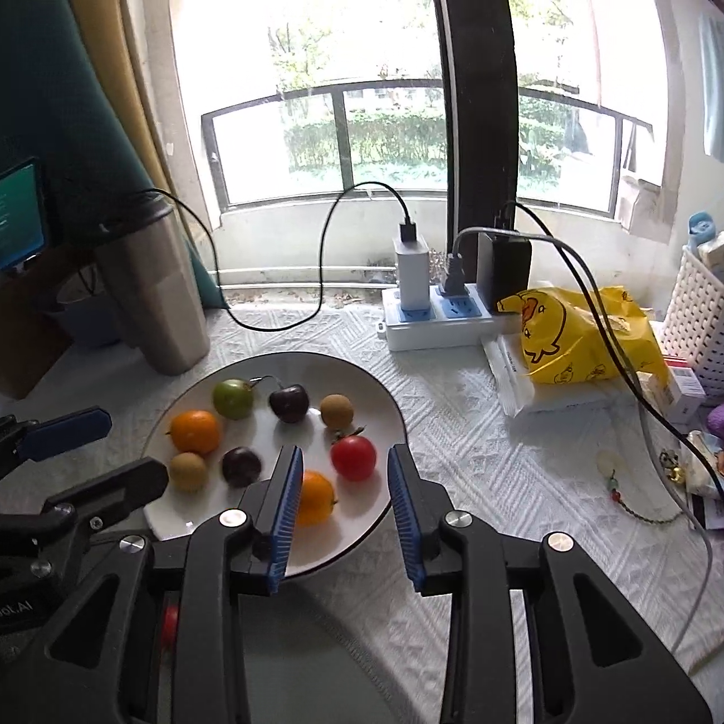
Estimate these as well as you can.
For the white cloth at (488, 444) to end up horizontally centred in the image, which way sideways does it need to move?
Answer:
left
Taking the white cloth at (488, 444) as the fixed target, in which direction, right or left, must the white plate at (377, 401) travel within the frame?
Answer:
right
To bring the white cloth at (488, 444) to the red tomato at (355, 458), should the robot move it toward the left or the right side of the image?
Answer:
left
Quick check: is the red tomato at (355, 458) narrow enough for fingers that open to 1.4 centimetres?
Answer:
no
